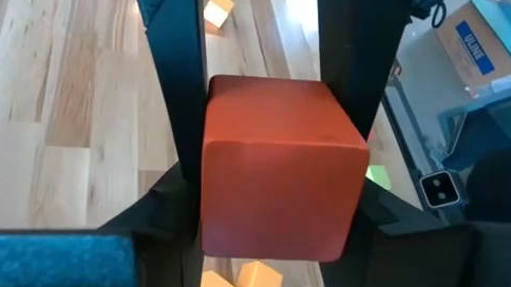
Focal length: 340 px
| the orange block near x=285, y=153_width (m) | 0.031 |
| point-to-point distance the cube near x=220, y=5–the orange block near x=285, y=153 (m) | 0.429 |
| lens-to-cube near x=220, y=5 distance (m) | 0.466 |
